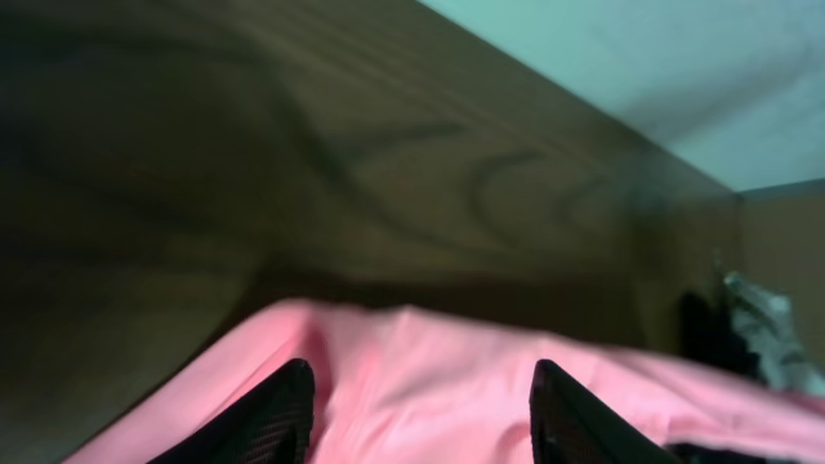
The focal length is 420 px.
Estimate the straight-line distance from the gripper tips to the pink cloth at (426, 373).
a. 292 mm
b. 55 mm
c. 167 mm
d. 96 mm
d
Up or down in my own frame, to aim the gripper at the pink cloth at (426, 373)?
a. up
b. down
b
